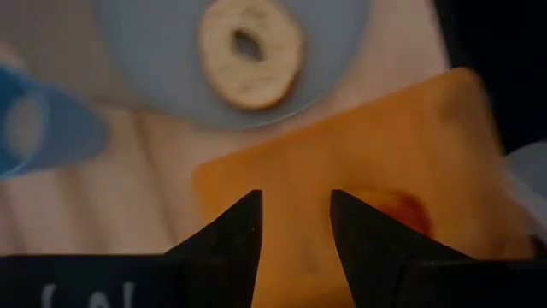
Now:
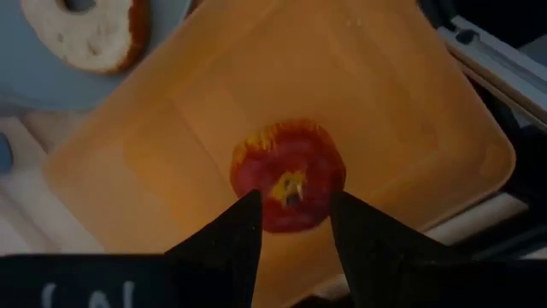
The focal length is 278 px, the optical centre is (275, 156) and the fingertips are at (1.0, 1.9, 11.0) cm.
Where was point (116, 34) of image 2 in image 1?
[270, 84]
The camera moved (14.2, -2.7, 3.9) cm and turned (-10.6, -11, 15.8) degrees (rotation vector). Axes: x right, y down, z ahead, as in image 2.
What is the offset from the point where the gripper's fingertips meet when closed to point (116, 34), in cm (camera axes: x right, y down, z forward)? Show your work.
Same point in image 1: (270, 84)
Lens distortion: small
Without the rotation = (270, 84) rotated by (10.6, 11, -15.8) degrees = (296, 22)
Parallax in x = 296 − 116 = 180 px
Pixels from centre = 296 − 275 = 21 px
Depth = (focal length × move right − pixels from centre × move ahead) ÷ parallax = (278 × 14.2 − 21 × 3.9) ÷ 180 = (3947.6 − 81.9) ÷ 180 = 3865.7 ÷ 180 = 21.5 cm
Right of the camera ≈ -12.4 cm
Down from the camera ≈ -9.6 cm
From the fingertips = (right, down, depth) − fingertips = (-12.4, -9.6, 21.5) − (1.0, 1.9, 11.0) = (-13.4, -11.5, 10.5) cm
Between the fingers? no
